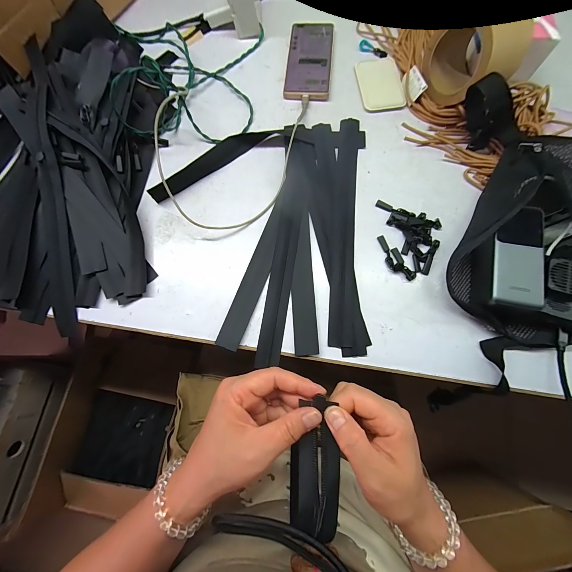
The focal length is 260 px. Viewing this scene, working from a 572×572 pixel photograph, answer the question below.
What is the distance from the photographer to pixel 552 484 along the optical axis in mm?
809

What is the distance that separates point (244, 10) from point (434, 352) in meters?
0.607

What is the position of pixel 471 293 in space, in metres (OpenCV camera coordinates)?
(0.245, 0.010, 0.344)

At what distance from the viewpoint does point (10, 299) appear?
1.122 ft

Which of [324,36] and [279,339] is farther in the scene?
[324,36]

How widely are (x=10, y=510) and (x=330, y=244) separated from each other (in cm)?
98.0

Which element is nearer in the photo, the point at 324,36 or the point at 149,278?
the point at 149,278

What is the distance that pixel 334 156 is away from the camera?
40.2cm

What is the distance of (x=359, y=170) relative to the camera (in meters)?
0.396

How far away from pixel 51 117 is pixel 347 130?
424mm

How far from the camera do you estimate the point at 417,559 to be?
20.8cm

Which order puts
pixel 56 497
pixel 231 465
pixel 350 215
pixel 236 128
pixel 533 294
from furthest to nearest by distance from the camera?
pixel 56 497
pixel 236 128
pixel 350 215
pixel 533 294
pixel 231 465

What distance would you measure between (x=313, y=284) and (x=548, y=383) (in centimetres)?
30.7

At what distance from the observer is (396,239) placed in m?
0.366

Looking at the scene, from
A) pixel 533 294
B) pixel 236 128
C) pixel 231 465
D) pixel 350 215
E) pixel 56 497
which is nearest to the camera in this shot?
pixel 231 465

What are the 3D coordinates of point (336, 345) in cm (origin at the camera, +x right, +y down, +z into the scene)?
(6.4, 7.6, 33.4)

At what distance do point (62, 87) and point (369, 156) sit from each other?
0.452 metres

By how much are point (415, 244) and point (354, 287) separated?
106 millimetres

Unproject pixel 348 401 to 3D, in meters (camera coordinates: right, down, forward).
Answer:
(0.052, 0.095, 0.215)

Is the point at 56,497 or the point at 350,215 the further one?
the point at 56,497

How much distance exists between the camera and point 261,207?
15.13 inches

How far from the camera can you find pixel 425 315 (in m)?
0.343

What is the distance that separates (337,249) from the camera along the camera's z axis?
36.3 cm
